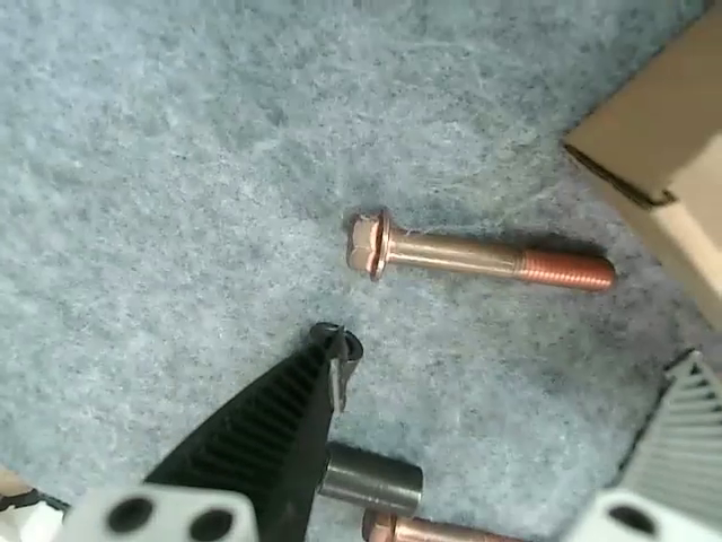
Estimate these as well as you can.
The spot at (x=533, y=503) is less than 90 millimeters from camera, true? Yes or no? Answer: No
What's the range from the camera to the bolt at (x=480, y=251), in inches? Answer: 5.7
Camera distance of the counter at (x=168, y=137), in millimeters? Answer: 138
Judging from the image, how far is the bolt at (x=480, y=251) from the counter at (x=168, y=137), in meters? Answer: 0.091
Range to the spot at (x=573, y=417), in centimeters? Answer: 17.2
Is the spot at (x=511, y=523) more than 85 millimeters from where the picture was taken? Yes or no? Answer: Yes
